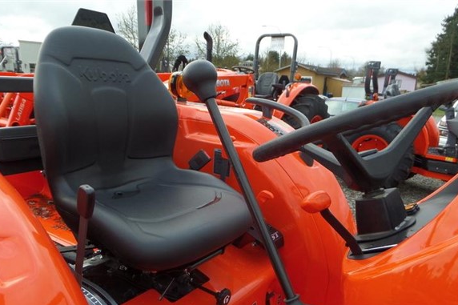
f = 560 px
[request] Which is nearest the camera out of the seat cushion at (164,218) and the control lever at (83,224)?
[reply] That would be the control lever.
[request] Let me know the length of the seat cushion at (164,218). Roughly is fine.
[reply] Roughly 40 cm.
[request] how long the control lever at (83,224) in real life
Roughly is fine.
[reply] Looks like 17 cm.
